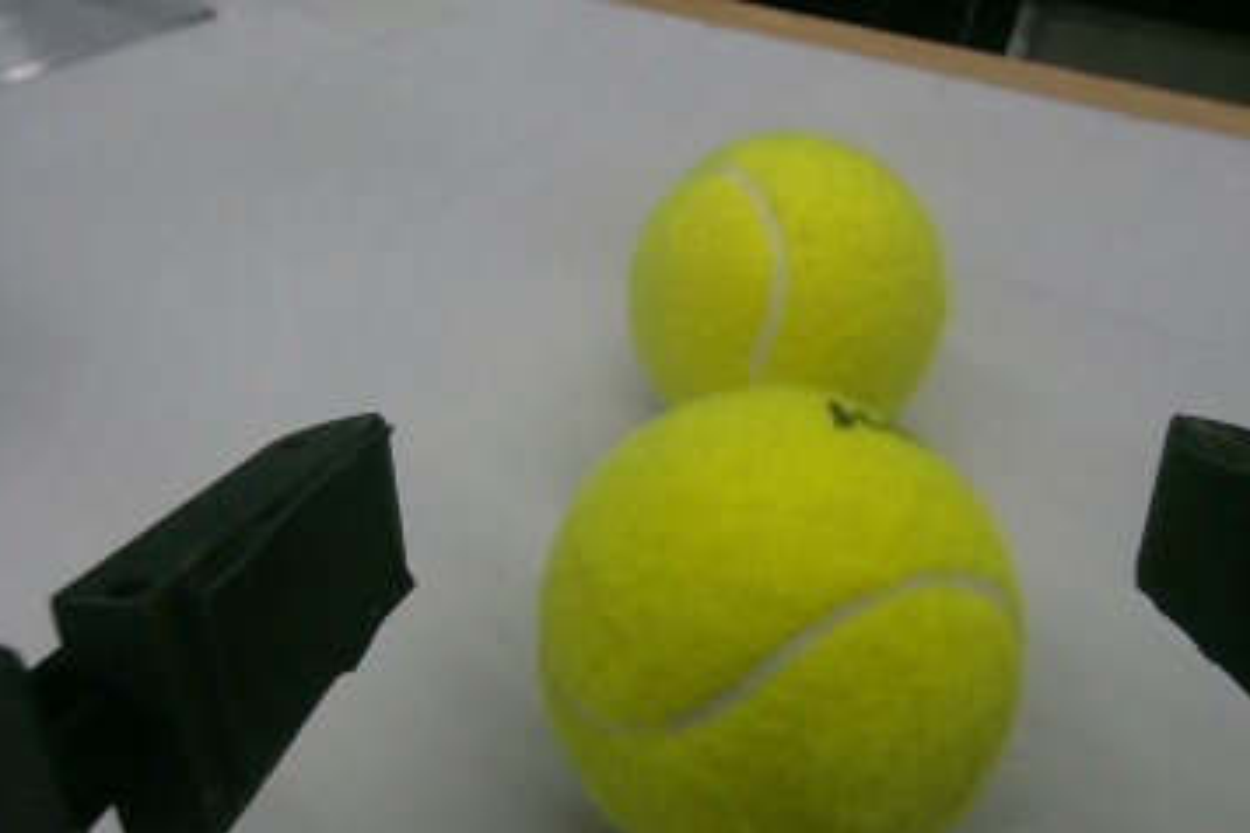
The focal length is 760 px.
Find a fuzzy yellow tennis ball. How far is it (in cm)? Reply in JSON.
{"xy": [782, 610], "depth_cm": 7.8}
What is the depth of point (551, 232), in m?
0.236
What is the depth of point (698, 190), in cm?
14.0
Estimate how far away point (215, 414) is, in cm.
17.8
